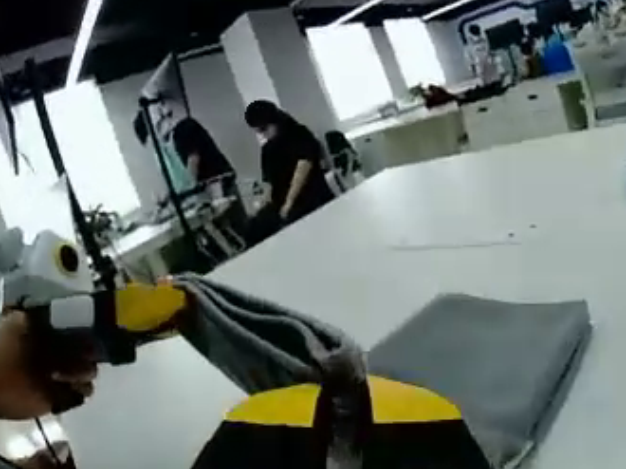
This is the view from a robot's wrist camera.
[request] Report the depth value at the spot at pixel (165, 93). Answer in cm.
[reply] 198.9cm
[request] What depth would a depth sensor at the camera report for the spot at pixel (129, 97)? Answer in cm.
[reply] 458.4cm
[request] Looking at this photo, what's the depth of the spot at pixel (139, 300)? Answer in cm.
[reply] 22.4cm
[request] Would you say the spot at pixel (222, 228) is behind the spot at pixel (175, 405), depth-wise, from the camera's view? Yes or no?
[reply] yes
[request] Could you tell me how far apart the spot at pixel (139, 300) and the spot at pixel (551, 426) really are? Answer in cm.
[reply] 27.7cm
